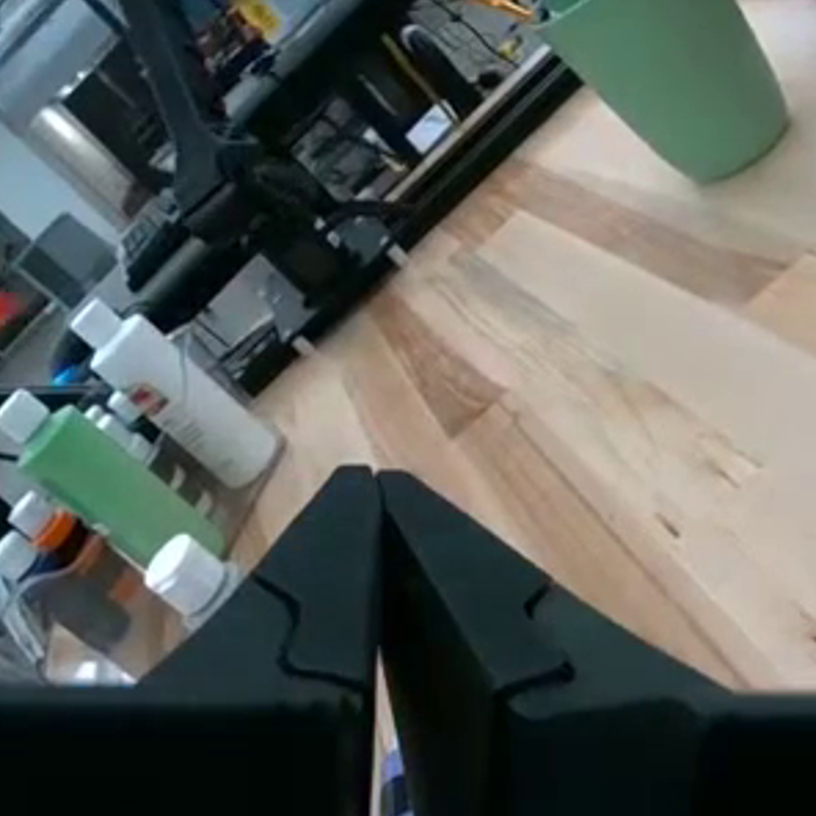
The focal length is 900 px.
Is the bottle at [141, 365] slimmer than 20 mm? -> no
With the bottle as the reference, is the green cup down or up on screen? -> up
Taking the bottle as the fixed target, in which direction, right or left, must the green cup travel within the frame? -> left
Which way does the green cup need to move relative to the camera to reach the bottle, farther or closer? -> farther
